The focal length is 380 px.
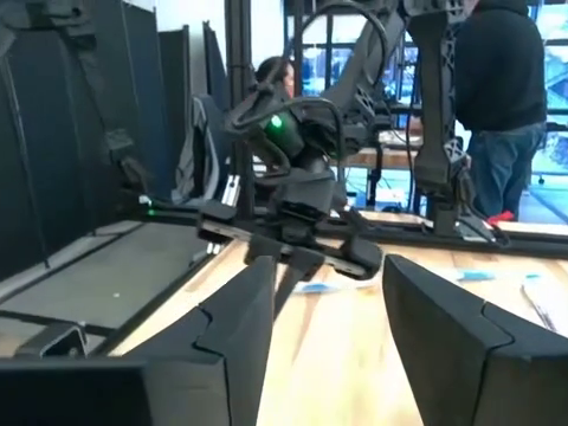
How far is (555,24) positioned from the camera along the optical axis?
3.749 m

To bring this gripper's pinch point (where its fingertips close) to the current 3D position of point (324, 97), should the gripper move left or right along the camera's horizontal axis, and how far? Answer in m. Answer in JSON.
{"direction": "right", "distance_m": 0.032}

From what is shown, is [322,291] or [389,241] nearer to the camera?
[322,291]

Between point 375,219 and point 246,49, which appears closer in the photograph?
point 246,49

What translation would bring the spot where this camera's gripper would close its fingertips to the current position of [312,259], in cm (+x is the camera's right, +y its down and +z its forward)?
(1.3, 2.7, 25.6)

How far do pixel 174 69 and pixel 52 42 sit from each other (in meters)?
1.205

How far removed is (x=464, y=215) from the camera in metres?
0.661

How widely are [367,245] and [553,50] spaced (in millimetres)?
4679

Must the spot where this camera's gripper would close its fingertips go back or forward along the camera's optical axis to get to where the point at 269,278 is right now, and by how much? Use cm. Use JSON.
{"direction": "back", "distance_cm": 1.8}

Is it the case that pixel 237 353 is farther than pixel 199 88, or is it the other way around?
pixel 199 88

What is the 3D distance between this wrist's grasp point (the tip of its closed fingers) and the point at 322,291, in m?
0.418

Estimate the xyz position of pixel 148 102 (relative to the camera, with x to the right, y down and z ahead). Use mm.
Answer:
(-1171, -959, 3372)

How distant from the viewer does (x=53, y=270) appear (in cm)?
243.7

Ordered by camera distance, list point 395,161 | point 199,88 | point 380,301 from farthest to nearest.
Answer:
point 199,88, point 395,161, point 380,301

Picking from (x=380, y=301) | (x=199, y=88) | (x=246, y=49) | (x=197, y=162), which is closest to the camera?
(x=380, y=301)

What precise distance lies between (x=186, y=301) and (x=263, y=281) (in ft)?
1.424

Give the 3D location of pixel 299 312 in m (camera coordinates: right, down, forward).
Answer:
(0.020, 0.121, 0.467)

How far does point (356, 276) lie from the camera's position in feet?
1.320

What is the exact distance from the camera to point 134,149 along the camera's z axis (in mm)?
758

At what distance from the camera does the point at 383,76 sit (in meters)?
0.474

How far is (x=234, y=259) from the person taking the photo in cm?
61.5

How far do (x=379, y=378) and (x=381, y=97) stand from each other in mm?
319

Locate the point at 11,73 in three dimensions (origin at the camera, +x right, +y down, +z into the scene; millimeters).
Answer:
(-1536, -784, 2208)

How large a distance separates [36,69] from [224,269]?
2448mm

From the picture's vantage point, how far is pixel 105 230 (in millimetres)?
3066

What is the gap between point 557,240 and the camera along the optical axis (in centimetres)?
63.1

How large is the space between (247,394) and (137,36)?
11.961 ft
